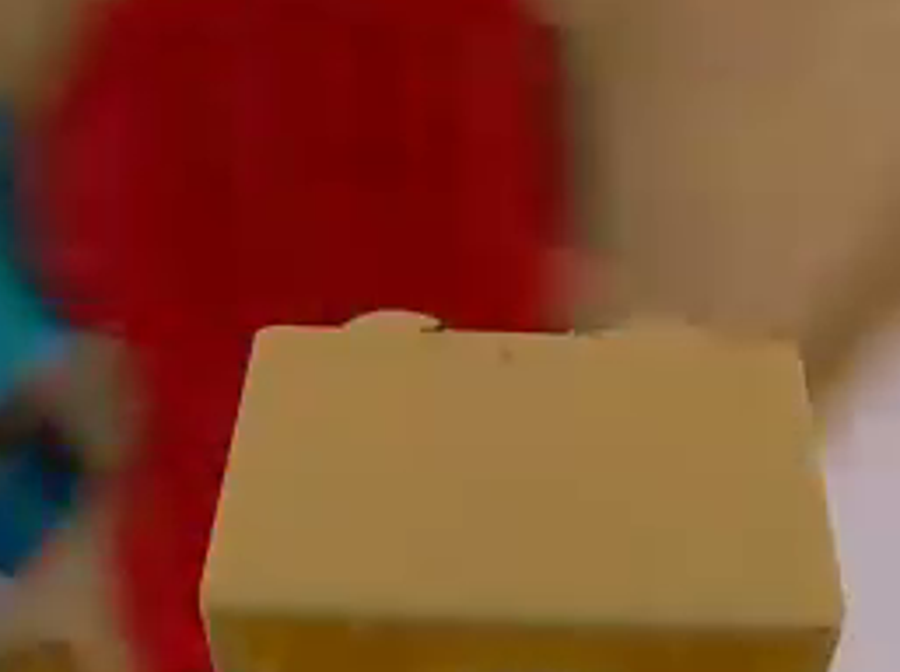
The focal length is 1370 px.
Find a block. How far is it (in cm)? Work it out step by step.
Position in the image: (527, 600)
Opposite edges: (210, 638), (830, 652)
Size in pixels = √((830 - 210)² + (652 - 638)²) = 620 px
Actual size ≈ 3.1 cm
Distance from the camera = focal length × actual size / size in pixels = 1370 × 3.1 / 620 = 6.8 cm
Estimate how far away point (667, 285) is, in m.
0.175
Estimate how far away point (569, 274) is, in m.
0.176
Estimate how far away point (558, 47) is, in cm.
16.8
